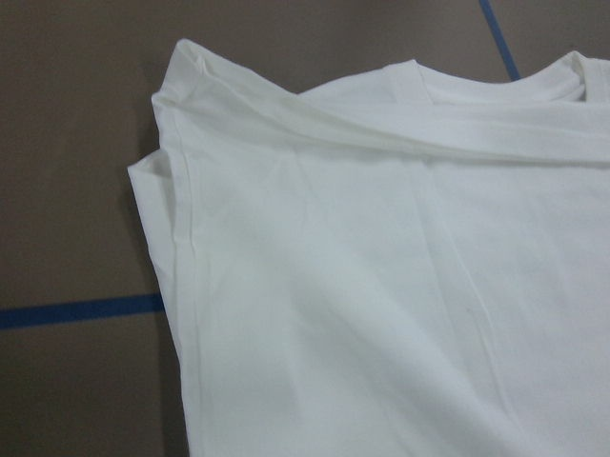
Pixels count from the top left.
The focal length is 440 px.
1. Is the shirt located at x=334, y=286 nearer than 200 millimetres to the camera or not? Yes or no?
no
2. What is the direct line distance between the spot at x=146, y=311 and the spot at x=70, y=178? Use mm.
~87 millimetres
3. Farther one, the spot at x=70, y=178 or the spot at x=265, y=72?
the spot at x=265, y=72
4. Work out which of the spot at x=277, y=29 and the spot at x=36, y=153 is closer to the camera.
the spot at x=36, y=153
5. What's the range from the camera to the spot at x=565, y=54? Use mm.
~373 millimetres
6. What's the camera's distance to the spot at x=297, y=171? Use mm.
~267 millimetres
